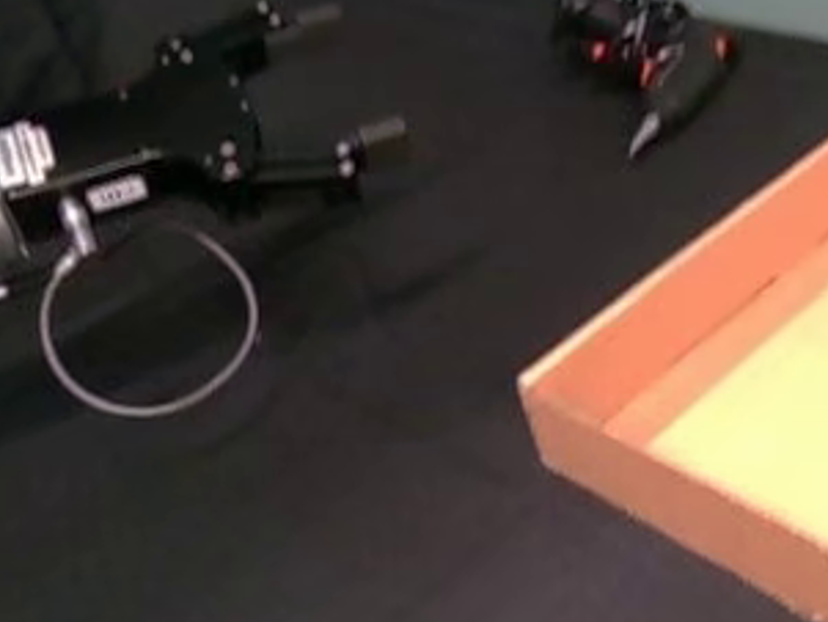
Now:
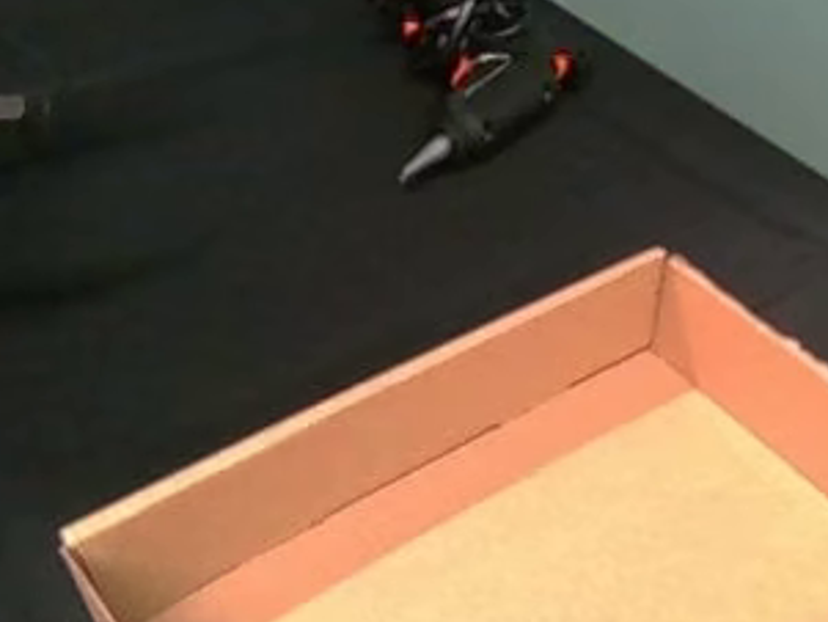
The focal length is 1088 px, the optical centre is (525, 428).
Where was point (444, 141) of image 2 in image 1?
[654, 118]
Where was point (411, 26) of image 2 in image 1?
[598, 50]
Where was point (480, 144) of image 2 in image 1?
[682, 114]
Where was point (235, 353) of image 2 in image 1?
[558, 291]
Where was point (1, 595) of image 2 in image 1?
[468, 462]
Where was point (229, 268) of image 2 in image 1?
[527, 244]
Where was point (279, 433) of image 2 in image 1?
[637, 294]
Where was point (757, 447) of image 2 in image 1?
out of view
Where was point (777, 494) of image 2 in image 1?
out of view
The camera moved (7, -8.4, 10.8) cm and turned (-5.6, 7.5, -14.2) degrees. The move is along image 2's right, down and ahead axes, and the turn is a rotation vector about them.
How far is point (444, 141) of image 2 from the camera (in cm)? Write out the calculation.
In image 1: (654, 118)
Lens distortion: small
Without the rotation = (654, 118) rotated by (5.6, -7.5, 14.2) degrees = (601, 30)
Parallax in x = 601 - 444 = 157 px
Pixels from centre = 601 - 525 = 76 px
Depth = (focal length * move right - pixels from centre * move ahead) / parallax = (1088 * 7 - 76 * 10.8) / 157 = (7616 - 820.8) / 157 = 6795.2 / 157 = 43.3 cm
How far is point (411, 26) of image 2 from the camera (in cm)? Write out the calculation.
In image 1: (598, 50)
Lens distortion: small
Without the rotation = (598, 50) rotated by (5.6, -7.5, 14.2) degrees = (564, -57)
Parallax in x = 564 - 411 = 153 px
Pixels from centre = 564 - 525 = 39 px
Depth = (focal length * move right - pixels from centre * move ahead) / parallax = (1088 * 7 - 39 * 10.8) / 153 = (7616 - 421.2) / 153 = 7194.8 / 153 = 47.0 cm
